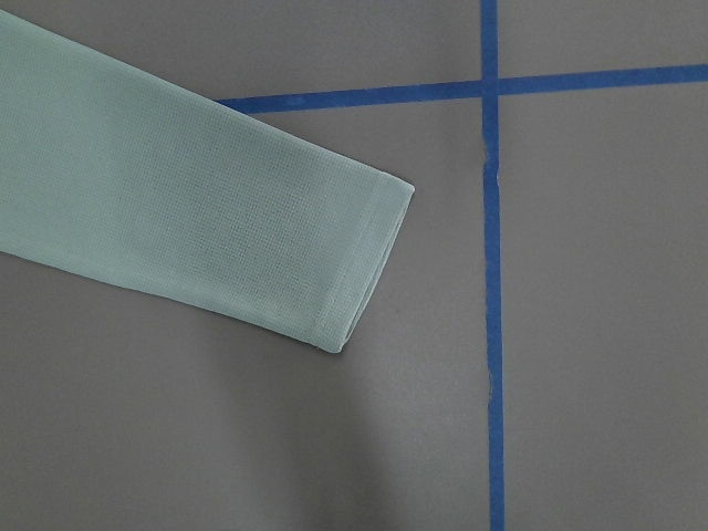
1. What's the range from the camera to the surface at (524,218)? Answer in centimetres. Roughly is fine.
33 cm
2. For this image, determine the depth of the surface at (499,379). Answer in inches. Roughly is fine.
14 in
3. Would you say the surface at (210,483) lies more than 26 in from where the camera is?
no
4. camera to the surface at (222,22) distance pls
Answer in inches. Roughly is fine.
13 in
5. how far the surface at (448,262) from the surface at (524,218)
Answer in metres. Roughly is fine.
0.06 m
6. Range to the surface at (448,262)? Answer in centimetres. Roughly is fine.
33 cm
